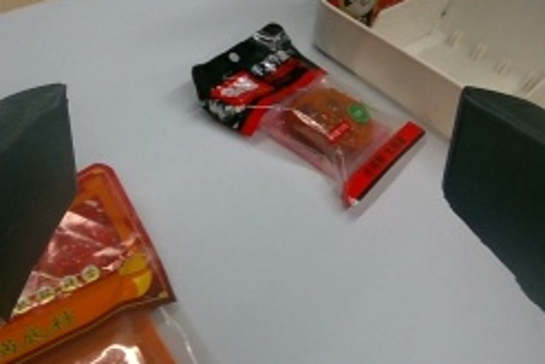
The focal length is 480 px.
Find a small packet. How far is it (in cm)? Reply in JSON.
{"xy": [265, 91], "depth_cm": 35.5}
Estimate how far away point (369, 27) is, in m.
0.407
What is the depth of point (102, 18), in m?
0.425
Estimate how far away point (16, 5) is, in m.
0.440
